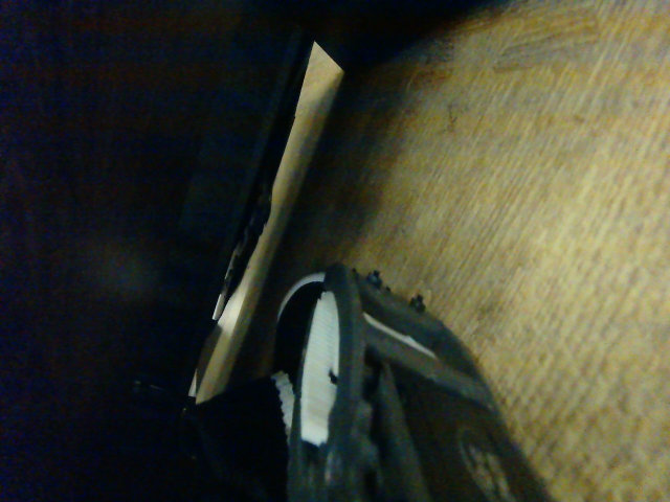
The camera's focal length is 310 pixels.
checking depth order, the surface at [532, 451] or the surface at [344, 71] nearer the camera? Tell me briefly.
The surface at [532, 451] is the nearer one.
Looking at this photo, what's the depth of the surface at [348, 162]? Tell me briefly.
That's 7.9 inches.
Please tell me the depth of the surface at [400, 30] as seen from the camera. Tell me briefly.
7.1 inches, roughly.
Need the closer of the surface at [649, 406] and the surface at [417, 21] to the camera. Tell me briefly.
The surface at [649, 406] is closest.
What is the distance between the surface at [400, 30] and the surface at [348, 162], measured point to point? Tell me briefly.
That's roughly 3.2 inches.
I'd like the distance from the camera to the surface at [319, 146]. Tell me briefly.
Roughly 10.9 inches.
